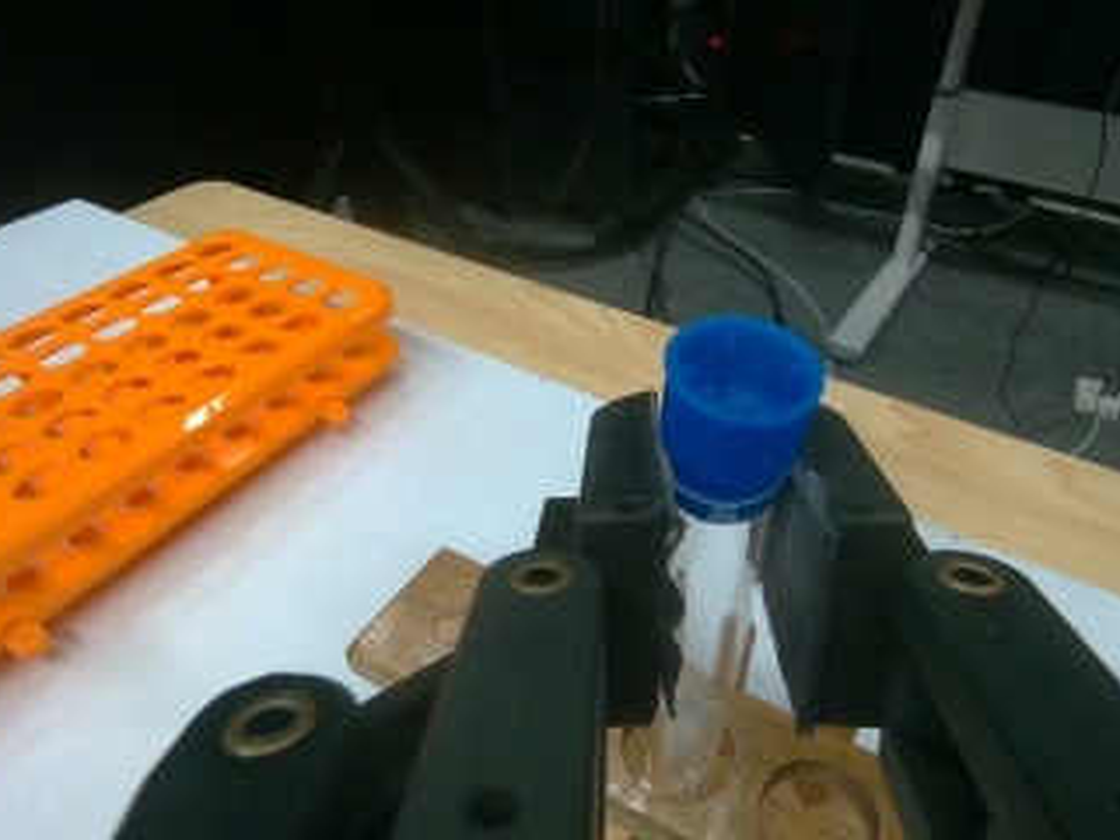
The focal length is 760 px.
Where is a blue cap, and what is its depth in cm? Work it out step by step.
Location: (743, 386)
Opposite edges: (742, 316), (742, 519)
Apparent span = 519 - 316 = 203 px
Real span ≈ 2.3 cm
Depth = focal length * real span / apparent span = 760 * 2.3 / 203 = 8.6 cm
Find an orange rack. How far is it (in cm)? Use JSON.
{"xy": [89, 425], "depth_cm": 28.1}
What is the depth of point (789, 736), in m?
0.154
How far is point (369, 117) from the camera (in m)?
1.466
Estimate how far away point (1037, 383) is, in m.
1.379
